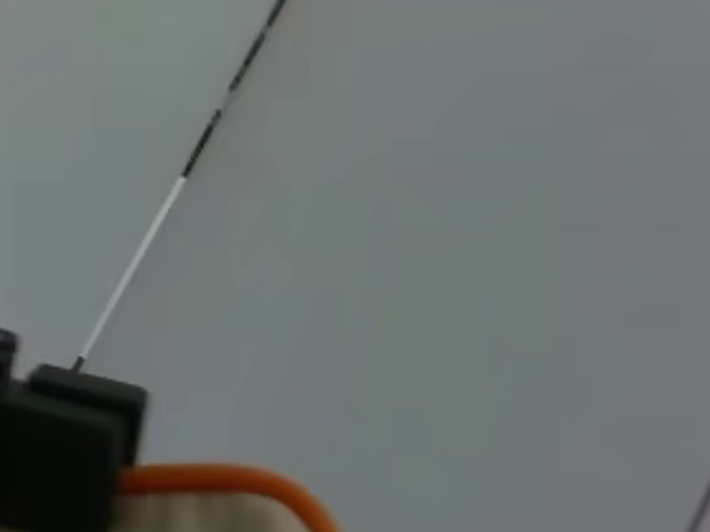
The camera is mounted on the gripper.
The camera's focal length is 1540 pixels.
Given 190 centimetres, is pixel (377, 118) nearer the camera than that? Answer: Yes.
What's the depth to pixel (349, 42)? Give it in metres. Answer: 0.881 metres.
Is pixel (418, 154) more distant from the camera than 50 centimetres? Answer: Yes.
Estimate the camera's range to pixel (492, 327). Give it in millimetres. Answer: 745 millimetres.
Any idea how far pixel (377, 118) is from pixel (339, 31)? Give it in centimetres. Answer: 7.2 centimetres.
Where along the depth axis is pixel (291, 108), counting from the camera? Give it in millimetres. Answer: 886 millimetres.
